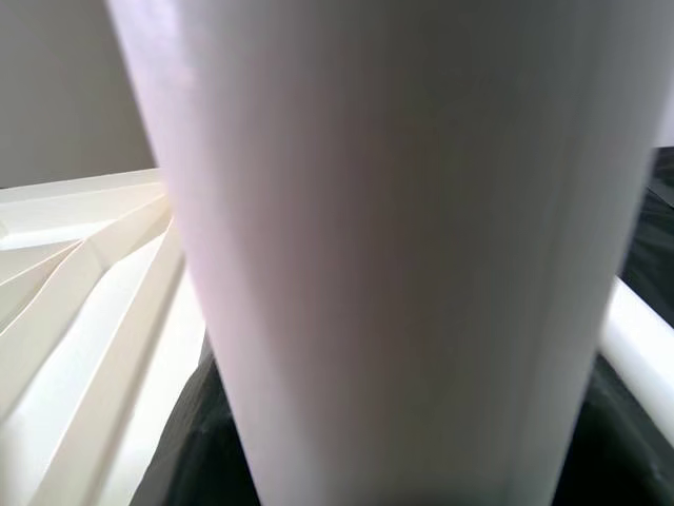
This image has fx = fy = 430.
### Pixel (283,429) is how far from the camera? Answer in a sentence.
In camera coordinates, pixel (283,429) has a depth of 6.3 cm.

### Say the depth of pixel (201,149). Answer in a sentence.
The depth of pixel (201,149) is 5.1 cm.

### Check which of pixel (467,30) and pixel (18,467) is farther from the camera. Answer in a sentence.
Measured from the camera, the farther of pixel (467,30) and pixel (18,467) is pixel (18,467).

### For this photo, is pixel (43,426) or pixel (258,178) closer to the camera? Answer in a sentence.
Of pixel (43,426) and pixel (258,178), the shallower in depth is pixel (258,178).

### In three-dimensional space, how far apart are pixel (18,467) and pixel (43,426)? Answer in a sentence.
As the crow flies, pixel (18,467) to pixel (43,426) is 2.0 cm.

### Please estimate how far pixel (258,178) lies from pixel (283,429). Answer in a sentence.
The straight-line distance between pixel (258,178) and pixel (283,429) is 3.8 cm.

